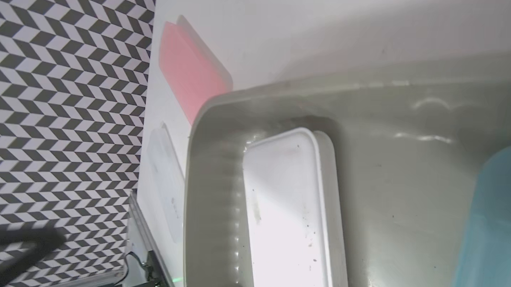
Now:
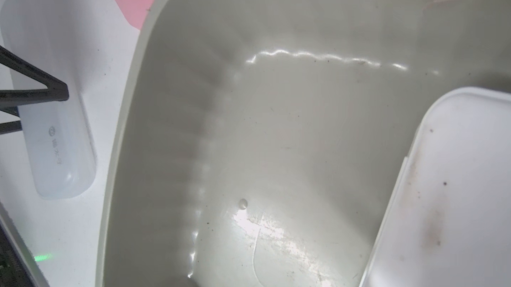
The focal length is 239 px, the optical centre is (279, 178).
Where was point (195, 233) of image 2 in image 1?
[237, 253]
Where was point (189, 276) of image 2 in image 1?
[237, 282]
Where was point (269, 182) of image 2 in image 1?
hidden
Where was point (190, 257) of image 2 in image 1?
[236, 269]
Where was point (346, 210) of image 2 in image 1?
hidden
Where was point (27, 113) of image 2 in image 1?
[161, 190]
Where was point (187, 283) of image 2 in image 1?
out of view
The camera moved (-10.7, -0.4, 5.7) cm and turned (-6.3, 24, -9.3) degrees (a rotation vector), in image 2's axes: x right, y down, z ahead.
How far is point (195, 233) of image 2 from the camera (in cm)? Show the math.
In image 1: (237, 253)
Lens distortion: small
Corrected for the turn = (237, 253) rotated by (6.3, -24, 9.3) degrees = (109, 218)
Disparity in x = 109 - 195 = -86 px
Pixels from centre = 109 - 279 = -170 px
Depth = (focal length · move right - pixels from centre · move ahead) / disparity = (239 · (-10.7) - (-170) · 5.7) / (-86) = (-2557.3 - (-969)) / (-86) = -1588.3 / (-86) = 18.5 cm
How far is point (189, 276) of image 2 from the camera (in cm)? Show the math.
In image 1: (237, 282)
Lens distortion: small, but non-square pixels can throw off triangulation
Estimated depth ≈ 19.3 cm
